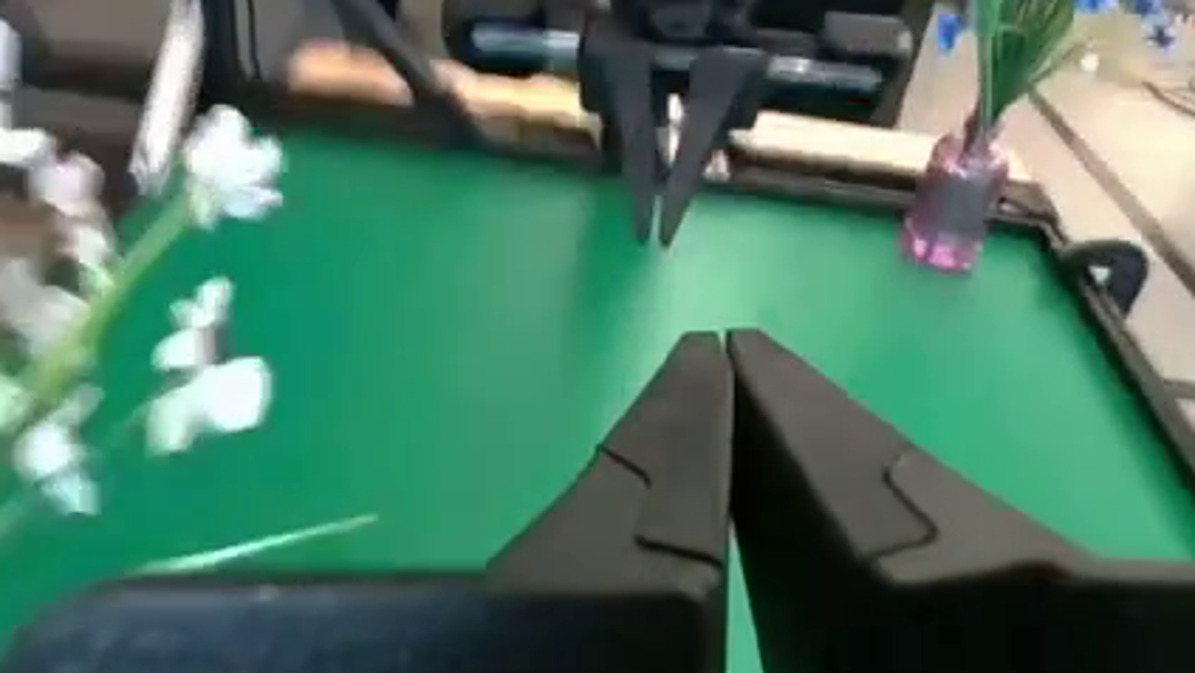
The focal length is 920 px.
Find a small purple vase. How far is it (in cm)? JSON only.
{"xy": [970, 168], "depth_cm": 70.3}
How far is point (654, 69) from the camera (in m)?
0.361
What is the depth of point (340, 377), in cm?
57.9
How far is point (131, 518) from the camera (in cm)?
46.8
